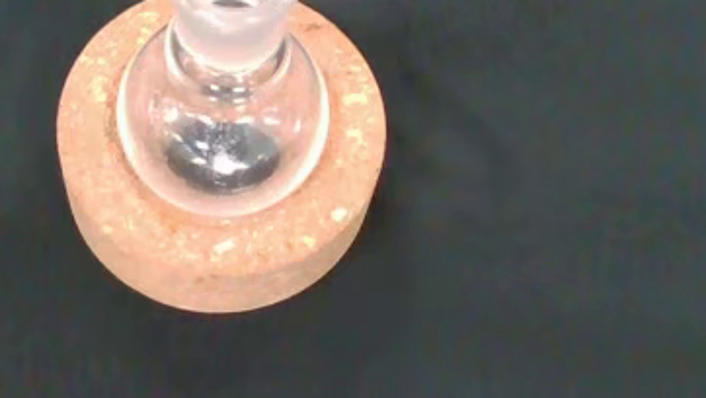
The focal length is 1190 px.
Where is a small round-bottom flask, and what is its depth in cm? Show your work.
Location: (225, 114)
Opposite edges: (120, 90), (305, 51)
Size in the image = √((305 − 120)² + (90 − 51)²) = 189 px
Actual size ≈ 4.4 cm
Depth = focal length × actual size / size in the image = 1190 × 4.4 / 189 = 27.7 cm
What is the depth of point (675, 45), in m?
0.345
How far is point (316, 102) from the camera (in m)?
0.282
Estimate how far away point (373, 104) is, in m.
0.292
